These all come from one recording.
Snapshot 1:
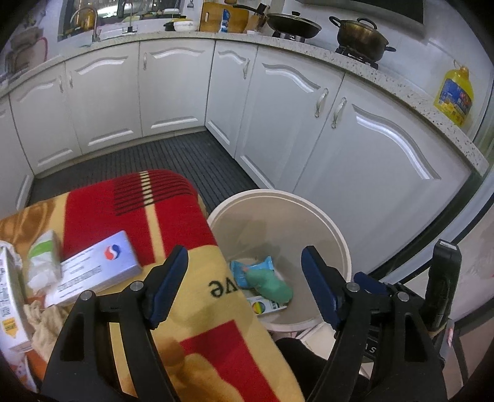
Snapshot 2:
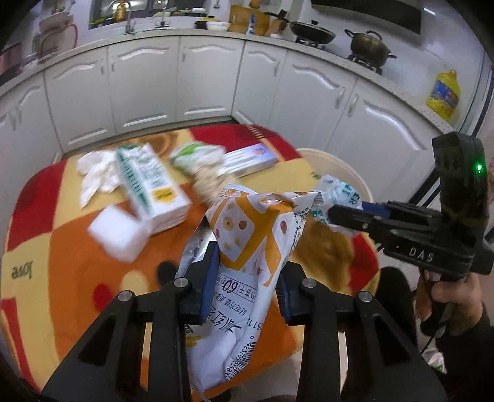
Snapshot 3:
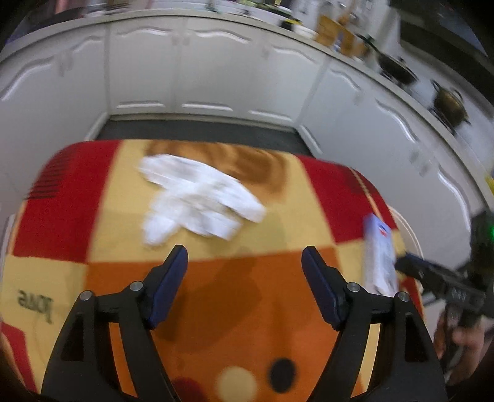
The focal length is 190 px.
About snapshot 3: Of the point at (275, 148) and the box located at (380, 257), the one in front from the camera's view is the box located at (380, 257).
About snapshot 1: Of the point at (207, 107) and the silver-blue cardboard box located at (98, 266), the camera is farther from the point at (207, 107).
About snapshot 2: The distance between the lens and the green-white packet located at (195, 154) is 23.9 centimeters.
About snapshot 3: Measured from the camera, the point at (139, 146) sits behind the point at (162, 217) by 6.4 centimeters.
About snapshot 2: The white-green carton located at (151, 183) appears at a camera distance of 18.3 centimeters.
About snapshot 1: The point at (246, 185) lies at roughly 102.2 centimeters from the camera.
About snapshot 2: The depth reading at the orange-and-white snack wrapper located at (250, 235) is 9.3 centimeters.
